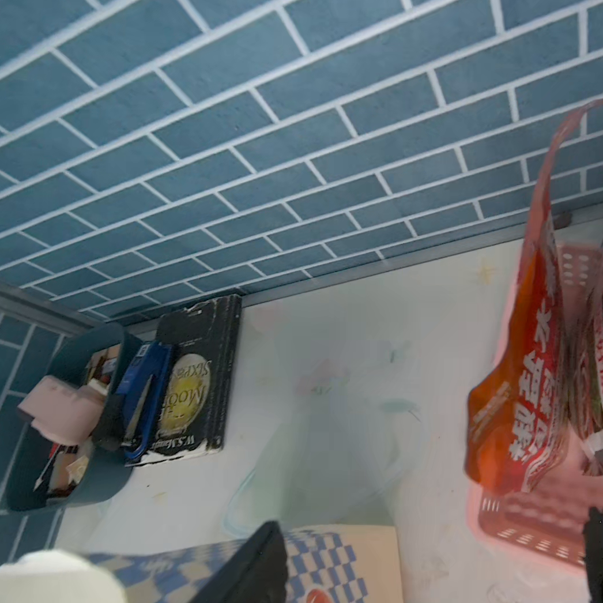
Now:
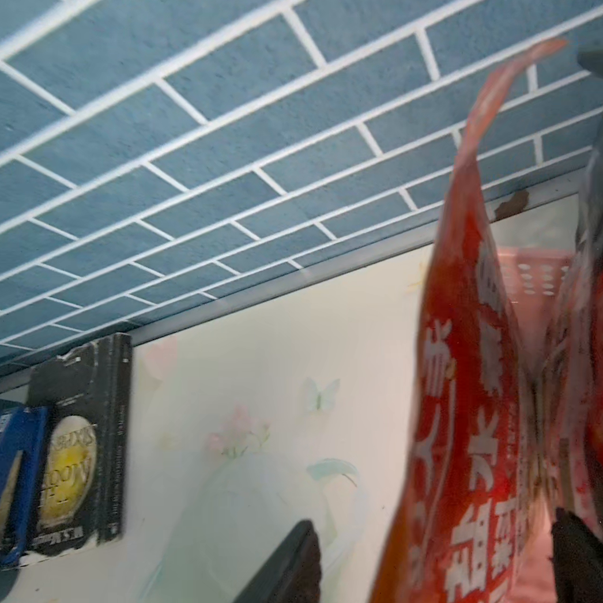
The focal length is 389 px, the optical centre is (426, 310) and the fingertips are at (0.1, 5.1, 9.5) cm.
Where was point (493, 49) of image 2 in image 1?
[558, 104]
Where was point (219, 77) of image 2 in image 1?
[375, 108]
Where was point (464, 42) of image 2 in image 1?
[539, 98]
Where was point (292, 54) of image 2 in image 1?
[426, 97]
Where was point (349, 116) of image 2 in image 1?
[452, 141]
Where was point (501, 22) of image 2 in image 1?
[566, 87]
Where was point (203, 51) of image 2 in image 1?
[371, 91]
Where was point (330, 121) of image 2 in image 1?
[438, 144]
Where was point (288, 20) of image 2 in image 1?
[429, 76]
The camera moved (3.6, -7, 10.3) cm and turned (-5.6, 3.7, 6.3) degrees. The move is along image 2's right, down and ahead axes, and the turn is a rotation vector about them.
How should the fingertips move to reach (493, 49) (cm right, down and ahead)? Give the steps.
In image 1: (558, 104)
Lens distortion: small, but non-square pixels can throw off triangulation
Depth by eye ≈ 24.9 cm
Right of the camera ≈ 4.3 cm
Down from the camera ≈ -15.7 cm
From the fingertips = (right, down, depth) - fingertips = (4.3, -15.7, 24.9) - (0.1, 5.1, 9.5) = (4.2, -20.8, 15.4) cm
If I closed now, would that point be between the fingertips? no
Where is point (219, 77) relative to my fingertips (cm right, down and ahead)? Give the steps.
In image 1: (375, 108)
Lens distortion: small
Corrected for the turn = (375, 108) rotated by (5.6, -3.7, -6.3) degrees = (320, 63)
Parallax in x = 320 - 219 = 101 px
Pixels from centre = 320 - 426 = -106 px
Depth = (focal length × move right - pixels from centre × move ahead) / parallax = (389 × 3.6 - (-106) × 10.3) / 101 = (1400.4 - (-1091.8)) / 101 = 2492.2 / 101 = 24.7 cm
Right of the camera ≈ -13.2 cm
Down from the camera ≈ -13.9 cm
From the fingertips = (right, down, depth) - fingertips = (-13.2, -13.9, 24.7) - (0.1, 5.1, 9.5) = (-13.3, -19.0, 15.2) cm
If I closed now, would that point be between the fingertips? no
